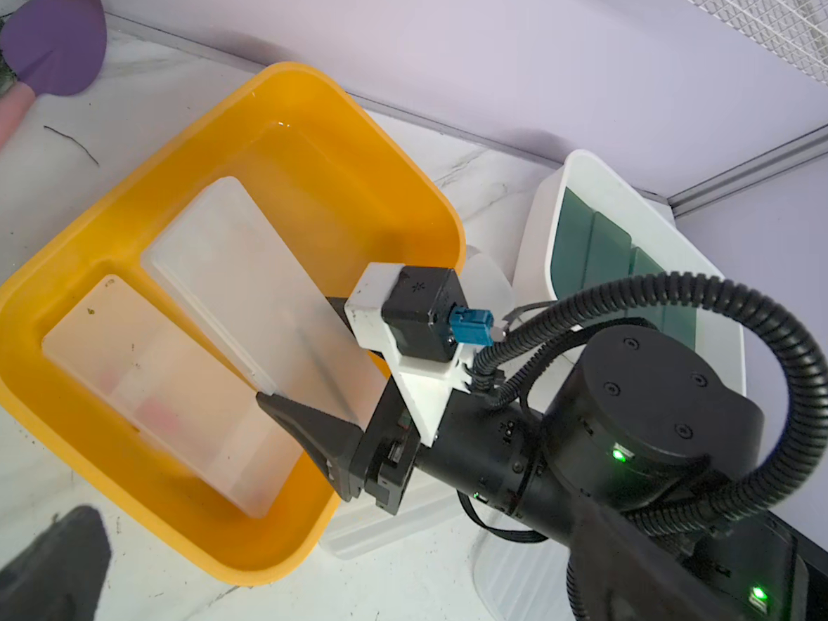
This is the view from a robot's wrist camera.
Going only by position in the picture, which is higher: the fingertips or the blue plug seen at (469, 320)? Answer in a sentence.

In the picture, the blue plug seen at (469, 320) appears higher than the fingertips.

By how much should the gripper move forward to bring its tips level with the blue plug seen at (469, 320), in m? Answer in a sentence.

In the pointing direction, the distance still to close between the jaws and the blue plug seen at (469, 320) is 0.115 m.

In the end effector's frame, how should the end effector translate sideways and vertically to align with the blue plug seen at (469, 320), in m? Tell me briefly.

It's 0.053 m right and 0.027 m down.

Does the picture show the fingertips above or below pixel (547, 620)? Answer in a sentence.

The fingertips appear above pixel (547, 620) in the picture.

